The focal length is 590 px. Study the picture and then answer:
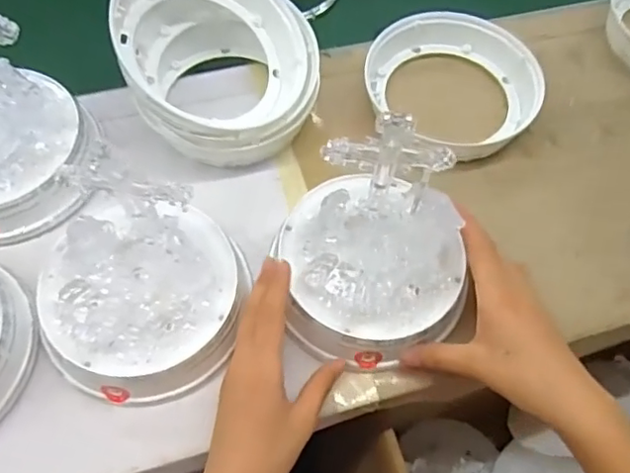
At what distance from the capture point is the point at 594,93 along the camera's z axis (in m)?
0.562

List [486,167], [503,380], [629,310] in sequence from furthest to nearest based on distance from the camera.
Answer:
[486,167] > [629,310] > [503,380]

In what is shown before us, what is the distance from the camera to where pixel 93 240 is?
408 mm

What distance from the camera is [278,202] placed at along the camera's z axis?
49.0cm

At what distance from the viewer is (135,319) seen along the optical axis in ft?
1.304

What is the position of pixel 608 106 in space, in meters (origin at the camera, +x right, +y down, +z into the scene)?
(0.275, -0.121, 0.552)

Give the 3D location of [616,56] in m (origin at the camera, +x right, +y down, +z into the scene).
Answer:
(0.296, -0.176, 0.580)

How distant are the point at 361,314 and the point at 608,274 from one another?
20.9 centimetres

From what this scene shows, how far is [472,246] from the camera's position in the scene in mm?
404

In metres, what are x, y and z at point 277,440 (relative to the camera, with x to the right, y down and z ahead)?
(-0.023, 0.126, 0.363)

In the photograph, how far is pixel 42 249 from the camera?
1.545ft

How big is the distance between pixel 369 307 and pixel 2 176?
0.960 ft

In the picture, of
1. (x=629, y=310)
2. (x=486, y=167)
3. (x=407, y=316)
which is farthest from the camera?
(x=486, y=167)

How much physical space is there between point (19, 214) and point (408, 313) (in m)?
0.299

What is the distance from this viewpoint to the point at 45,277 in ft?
1.337

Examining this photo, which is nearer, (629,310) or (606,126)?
(629,310)

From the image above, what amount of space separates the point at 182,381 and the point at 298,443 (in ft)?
0.304

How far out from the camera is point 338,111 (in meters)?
0.558

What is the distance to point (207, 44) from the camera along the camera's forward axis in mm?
557

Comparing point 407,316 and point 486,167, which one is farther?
point 486,167

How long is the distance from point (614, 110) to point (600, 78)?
1.62 inches

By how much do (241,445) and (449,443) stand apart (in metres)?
0.409

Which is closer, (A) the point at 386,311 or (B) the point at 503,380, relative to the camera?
(B) the point at 503,380
